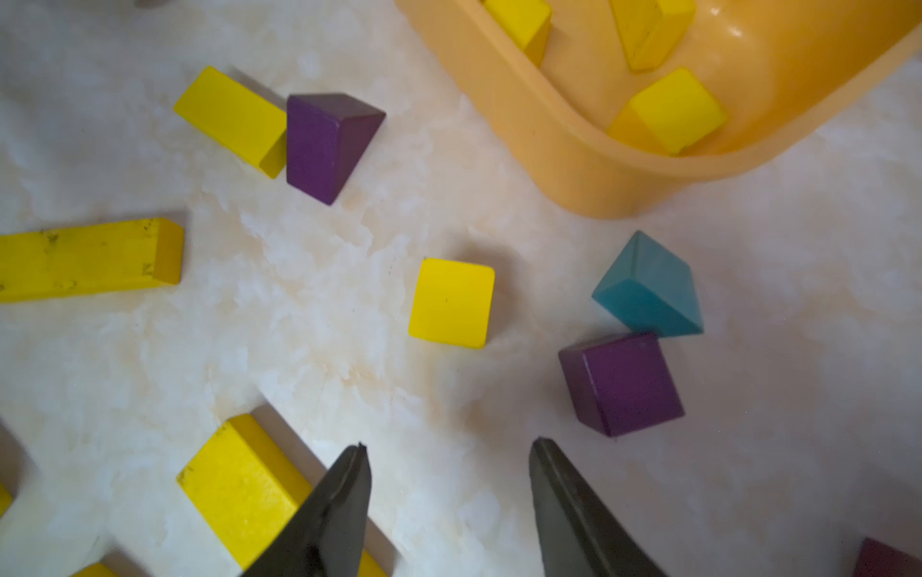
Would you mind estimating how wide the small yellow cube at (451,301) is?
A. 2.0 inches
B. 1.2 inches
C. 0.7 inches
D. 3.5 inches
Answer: B
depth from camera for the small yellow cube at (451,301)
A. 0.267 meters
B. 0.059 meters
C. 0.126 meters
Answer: C
